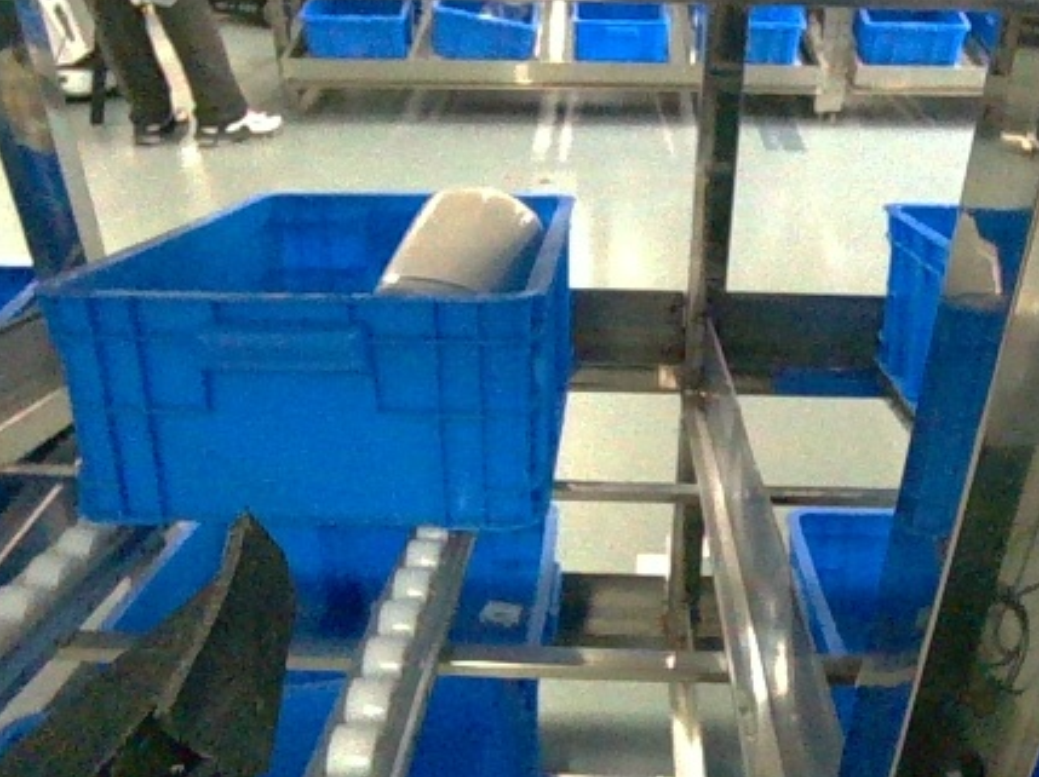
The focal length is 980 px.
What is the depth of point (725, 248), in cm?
98.4
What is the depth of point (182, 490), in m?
0.65
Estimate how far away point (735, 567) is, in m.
0.62
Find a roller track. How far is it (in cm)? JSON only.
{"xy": [381, 698], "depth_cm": 51.0}
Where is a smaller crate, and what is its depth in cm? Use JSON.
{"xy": [308, 359], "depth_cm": 61.0}
